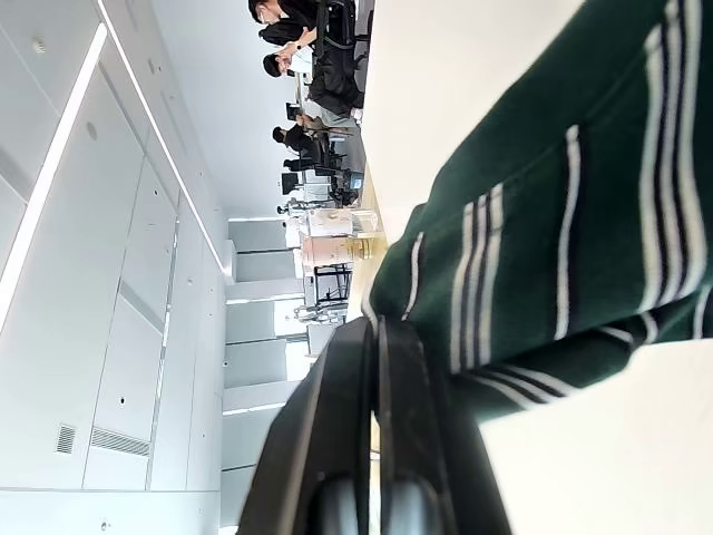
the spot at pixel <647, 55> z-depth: 3 inches
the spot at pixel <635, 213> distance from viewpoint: 3 inches
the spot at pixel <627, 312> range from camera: 3 inches
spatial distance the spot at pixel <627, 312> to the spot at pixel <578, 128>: 2 inches
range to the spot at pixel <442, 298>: 4 inches
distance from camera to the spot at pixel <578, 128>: 3 inches
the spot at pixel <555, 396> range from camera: 3 inches
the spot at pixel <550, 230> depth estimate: 3 inches
